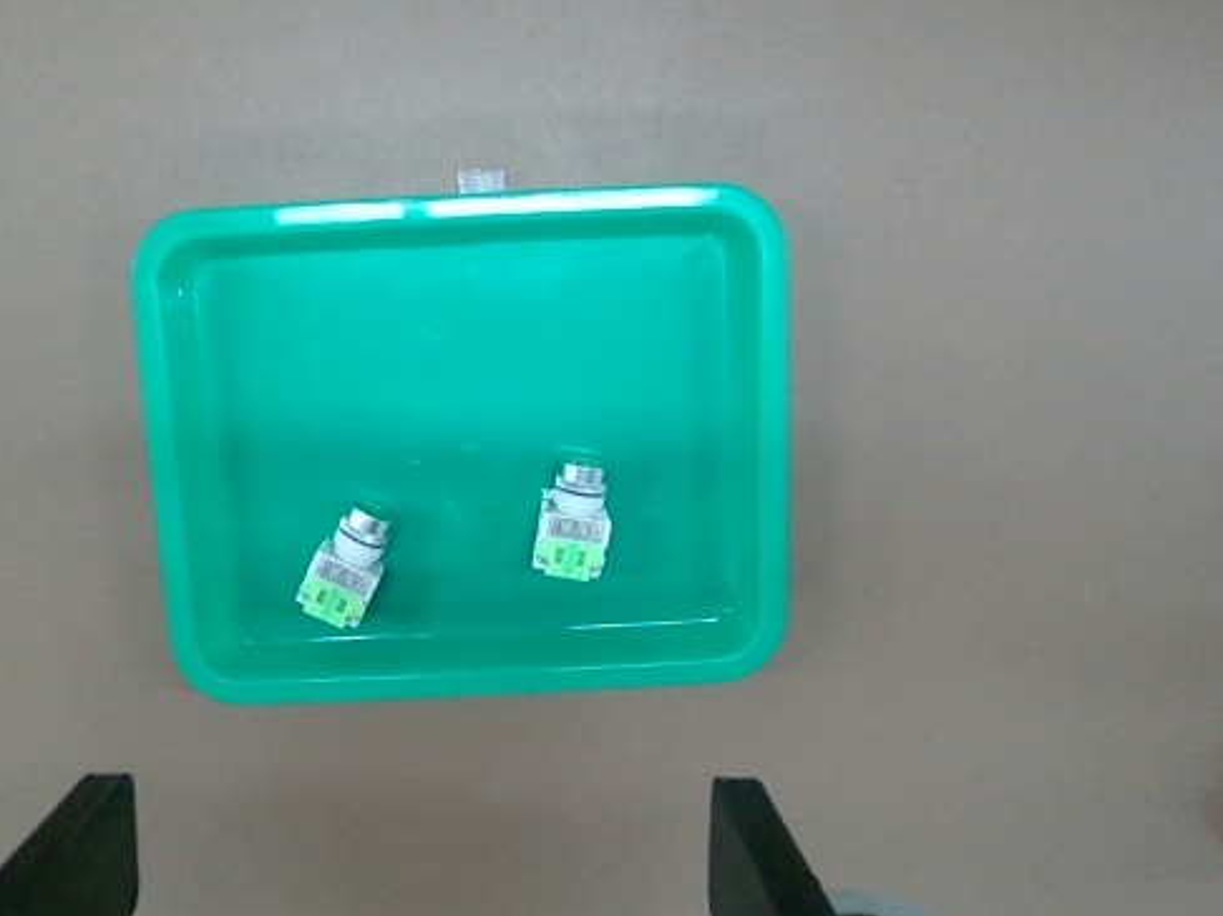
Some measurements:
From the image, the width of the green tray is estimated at 33 centimetres.
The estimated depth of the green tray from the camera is 53 centimetres.
